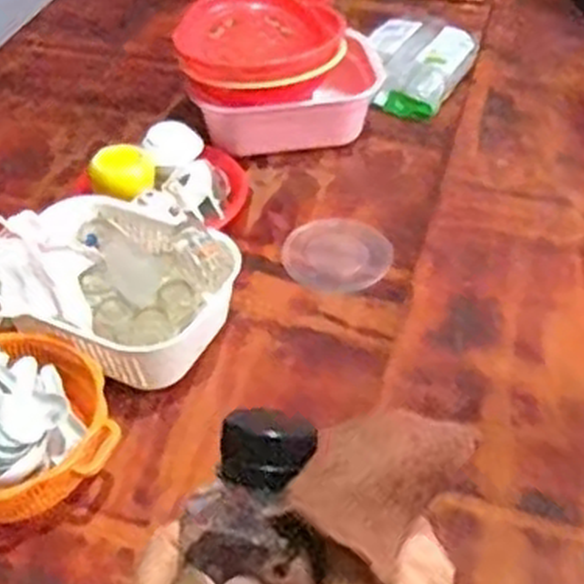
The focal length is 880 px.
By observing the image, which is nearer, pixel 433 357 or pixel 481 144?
pixel 433 357

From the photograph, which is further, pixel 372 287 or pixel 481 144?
pixel 481 144

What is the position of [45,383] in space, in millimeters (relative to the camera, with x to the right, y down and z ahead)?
(-271, 101, 957)

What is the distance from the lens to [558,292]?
3.679 ft

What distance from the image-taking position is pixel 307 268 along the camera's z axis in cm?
117.6

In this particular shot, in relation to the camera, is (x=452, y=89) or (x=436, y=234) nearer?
(x=436, y=234)

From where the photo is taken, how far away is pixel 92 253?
40.54 inches

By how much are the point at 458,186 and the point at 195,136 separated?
396mm

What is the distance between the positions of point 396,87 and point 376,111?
60mm

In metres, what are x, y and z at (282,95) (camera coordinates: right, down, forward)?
(-0.014, -0.301, 1.330)

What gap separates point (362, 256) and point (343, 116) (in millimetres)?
274

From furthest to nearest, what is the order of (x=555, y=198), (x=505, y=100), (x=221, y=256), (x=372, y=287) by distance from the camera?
(x=505, y=100) → (x=555, y=198) → (x=372, y=287) → (x=221, y=256)

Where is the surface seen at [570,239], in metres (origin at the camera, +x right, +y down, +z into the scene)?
(0.368, -0.072, 1.193)

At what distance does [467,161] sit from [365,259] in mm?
272

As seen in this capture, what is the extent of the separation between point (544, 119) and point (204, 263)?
673mm

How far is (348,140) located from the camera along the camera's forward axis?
1.376 meters

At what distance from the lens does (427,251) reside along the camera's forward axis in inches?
47.05

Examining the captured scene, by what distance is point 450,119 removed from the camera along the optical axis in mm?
1418

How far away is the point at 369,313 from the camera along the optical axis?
3.682 ft

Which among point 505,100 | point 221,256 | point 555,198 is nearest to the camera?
point 221,256

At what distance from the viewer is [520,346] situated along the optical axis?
1.078 metres

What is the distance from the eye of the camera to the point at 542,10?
1.759 m

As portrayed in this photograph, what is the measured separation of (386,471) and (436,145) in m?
1.148
